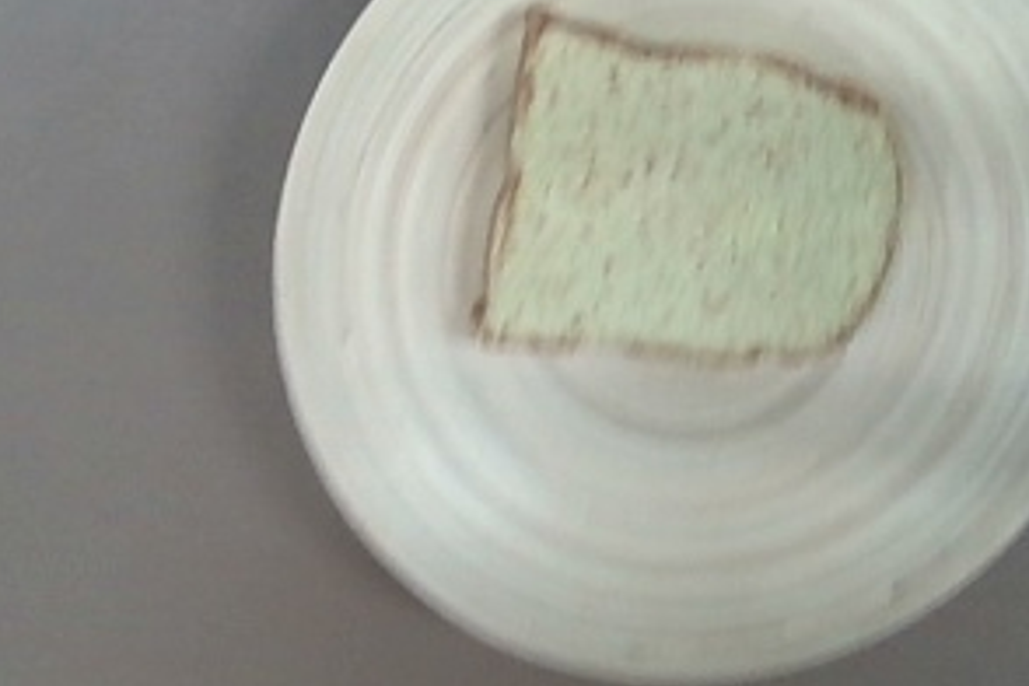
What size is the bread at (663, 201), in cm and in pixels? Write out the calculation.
True size ~ 14.0 cm
Opposite edges: (510, 176), (893, 240)
Apparent size = sqrt((893 - 510)**2 + (240 - 176)**2) = 388 px
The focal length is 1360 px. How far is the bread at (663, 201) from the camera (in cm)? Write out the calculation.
Depth = focal length * true size / apparent size = 1360 * 14.0 / 388 = 49.1 cm
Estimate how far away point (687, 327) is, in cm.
49.2
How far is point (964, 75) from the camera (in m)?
0.477
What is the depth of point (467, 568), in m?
0.515
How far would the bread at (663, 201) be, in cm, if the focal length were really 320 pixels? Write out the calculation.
Depth = focal length * true size / apparent size = 320 * 14.0 / 388 = 11.5 cm
